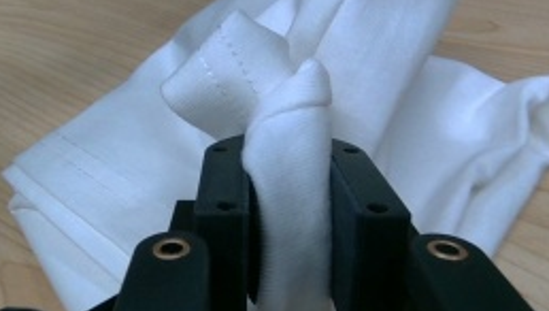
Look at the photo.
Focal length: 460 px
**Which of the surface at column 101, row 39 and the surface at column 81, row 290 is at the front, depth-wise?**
surface at column 81, row 290

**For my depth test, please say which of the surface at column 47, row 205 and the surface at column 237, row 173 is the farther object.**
surface at column 47, row 205

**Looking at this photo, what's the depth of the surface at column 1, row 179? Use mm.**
191

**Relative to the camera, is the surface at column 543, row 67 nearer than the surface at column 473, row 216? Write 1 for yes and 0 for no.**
0

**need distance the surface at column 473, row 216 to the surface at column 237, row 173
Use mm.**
90

